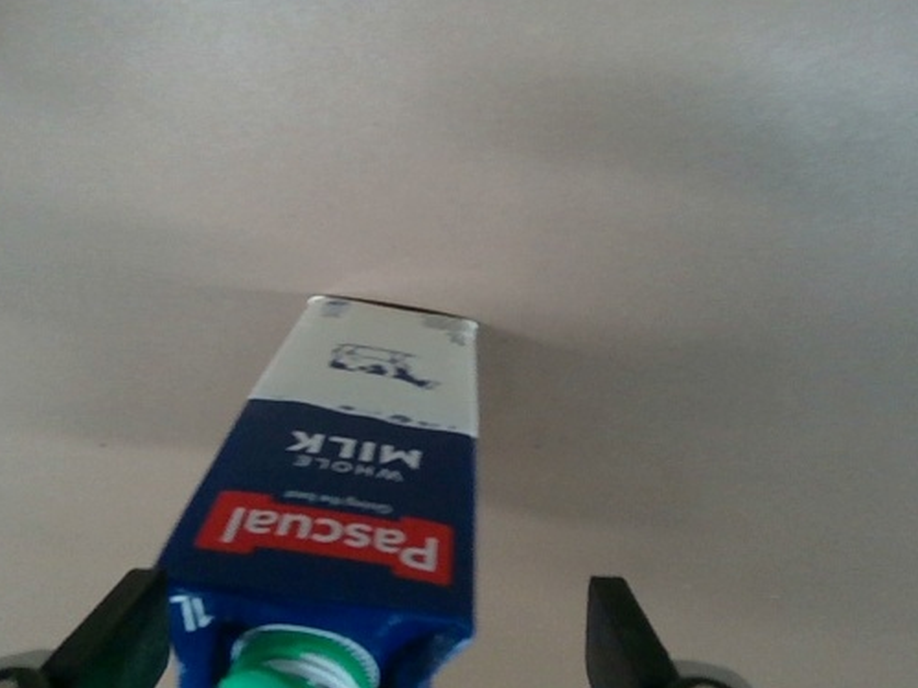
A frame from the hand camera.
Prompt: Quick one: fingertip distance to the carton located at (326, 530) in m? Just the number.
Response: 0.023

